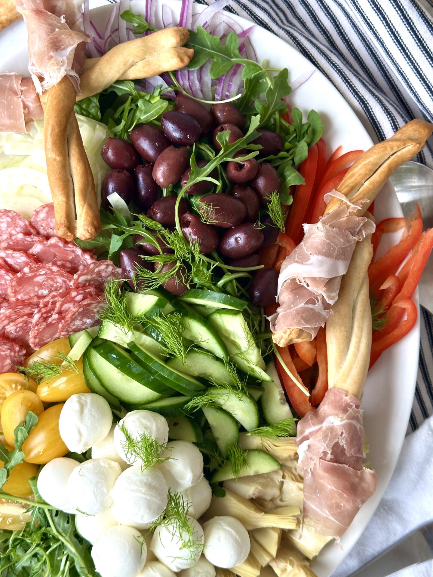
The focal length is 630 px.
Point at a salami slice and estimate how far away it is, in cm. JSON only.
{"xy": [62, 254], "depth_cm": 36.3}
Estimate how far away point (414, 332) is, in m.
0.353
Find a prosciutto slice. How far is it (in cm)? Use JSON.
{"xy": [334, 462], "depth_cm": 33.0}
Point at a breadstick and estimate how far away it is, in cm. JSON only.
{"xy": [146, 67], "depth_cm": 36.5}
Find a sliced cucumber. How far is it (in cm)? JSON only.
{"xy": [131, 368], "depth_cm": 33.0}
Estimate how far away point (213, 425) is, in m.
0.343
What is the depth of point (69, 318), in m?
0.343
